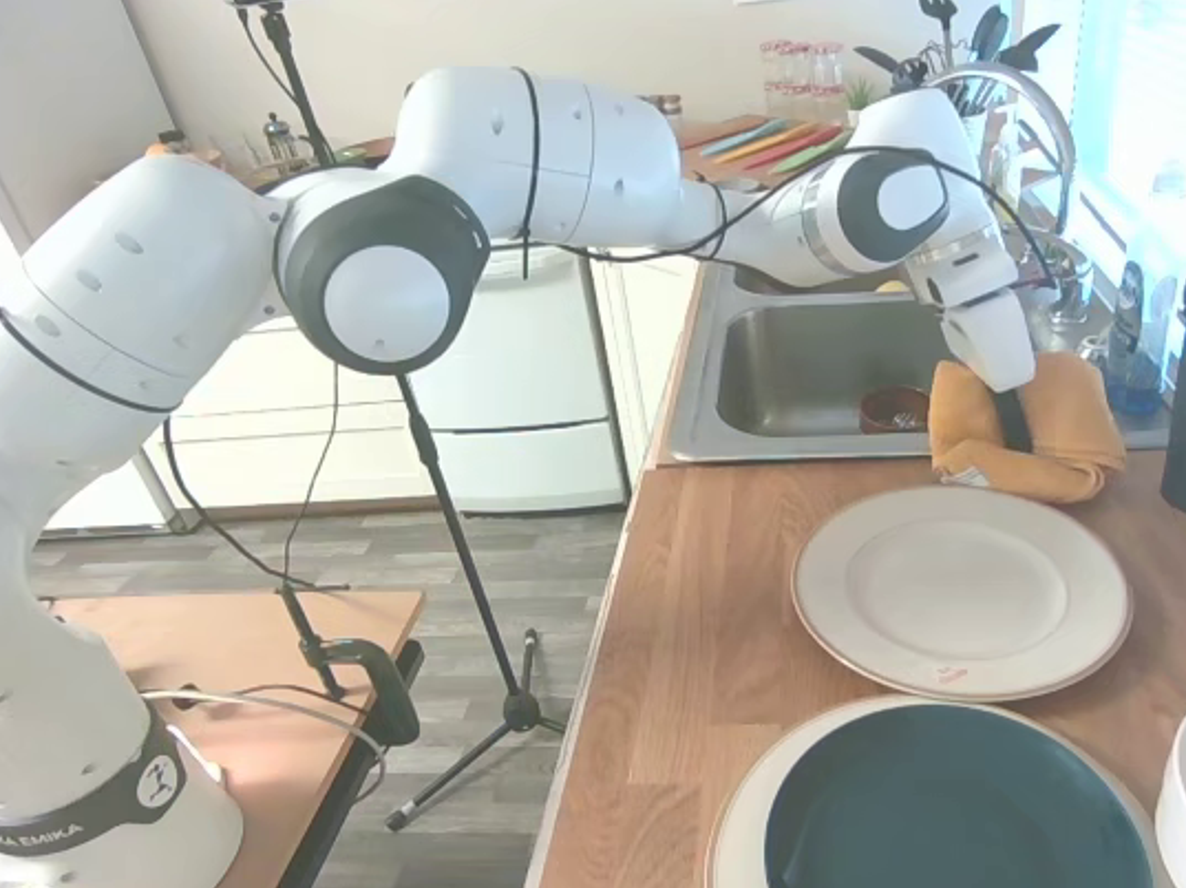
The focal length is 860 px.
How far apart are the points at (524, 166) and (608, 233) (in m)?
0.077
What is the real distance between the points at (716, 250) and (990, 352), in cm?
24.5
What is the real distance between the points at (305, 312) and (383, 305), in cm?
4.3
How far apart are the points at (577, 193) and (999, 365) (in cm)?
36.6
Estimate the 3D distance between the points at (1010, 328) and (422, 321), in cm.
45.5
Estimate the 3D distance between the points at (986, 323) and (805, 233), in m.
0.165
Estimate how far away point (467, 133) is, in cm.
52.7
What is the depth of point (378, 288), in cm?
48.0
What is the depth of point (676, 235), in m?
0.708
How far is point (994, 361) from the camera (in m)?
0.704
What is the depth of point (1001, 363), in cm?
70.3
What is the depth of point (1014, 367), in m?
0.703
